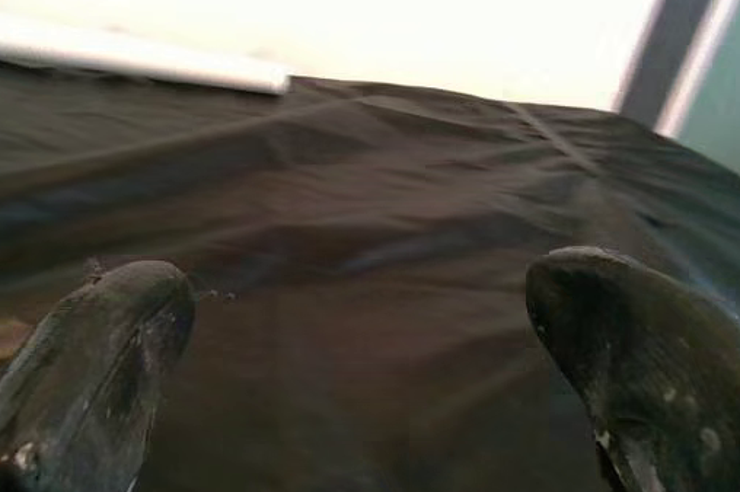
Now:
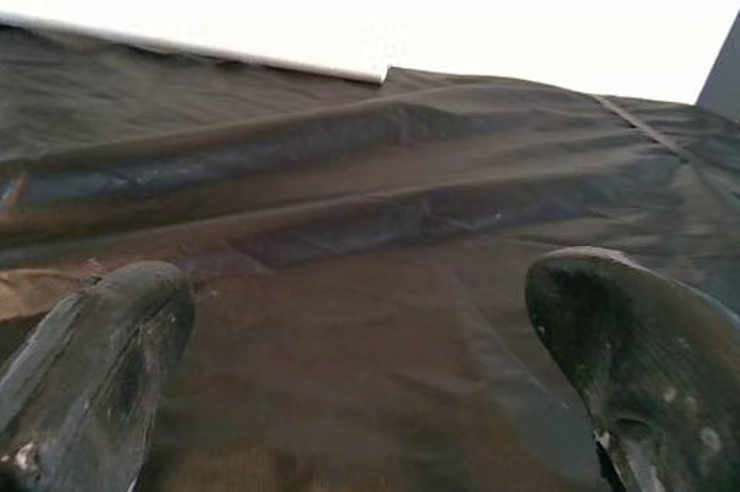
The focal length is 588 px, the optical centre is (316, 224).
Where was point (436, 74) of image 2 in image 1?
[345, 84]
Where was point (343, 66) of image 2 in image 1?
[238, 78]
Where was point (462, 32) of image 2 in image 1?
[374, 39]
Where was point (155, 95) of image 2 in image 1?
[9, 118]
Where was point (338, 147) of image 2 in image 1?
[206, 177]
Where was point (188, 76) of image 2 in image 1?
[57, 94]
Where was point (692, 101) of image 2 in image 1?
[608, 106]
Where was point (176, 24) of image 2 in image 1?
[50, 34]
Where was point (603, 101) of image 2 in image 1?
[518, 109]
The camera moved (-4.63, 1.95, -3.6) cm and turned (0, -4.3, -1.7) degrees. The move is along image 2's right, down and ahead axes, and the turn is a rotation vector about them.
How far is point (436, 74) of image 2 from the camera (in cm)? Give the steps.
Match in image 1: (345, 84)
Lens distortion: small
Without the rotation = (345, 84) rotated by (0, 4.3, 1.7) degrees = (394, 85)
Parallax in x = 394 - 436 = -42 px
Pixels from centre = 394 - 316 = 78 px
Depth = (focal length * move right - pixels from centre * move ahead) / parallax = (588 * (-4.63) - 78 * (-3.6)) / (-42) = (-2722.44 - (-280.8)) / (-42) = -2441.64 / (-42) = 58.1 cm
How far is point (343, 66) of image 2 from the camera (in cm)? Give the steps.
Match in image 1: (238, 78)
Lens distortion: small
Without the rotation = (238, 78) rotated by (0, 4.3, 1.7) degrees = (287, 77)
Parallax in x = 287 - 343 = -56 px
Pixels from centre = 287 - 316 = -29 px
Depth = (focal length * move right - pixels from centre * move ahead) / parallax = (588 * (-4.63) - (-29) * (-3.6)) / (-56) = (-2722.44 - 104.4) / (-56) = -2826.84 / (-56) = 50.5 cm
